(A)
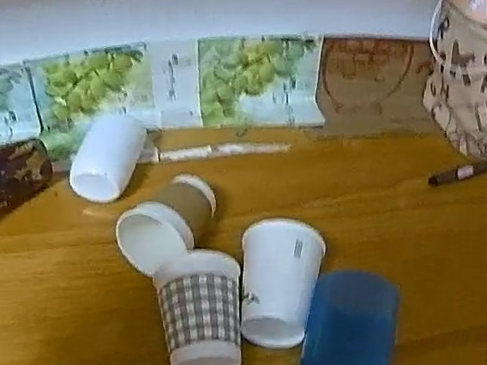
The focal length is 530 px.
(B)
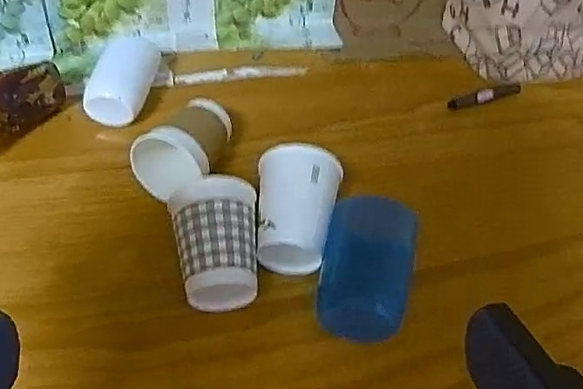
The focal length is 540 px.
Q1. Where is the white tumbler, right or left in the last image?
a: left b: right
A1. a: left

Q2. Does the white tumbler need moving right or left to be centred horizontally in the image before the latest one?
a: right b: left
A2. a: right

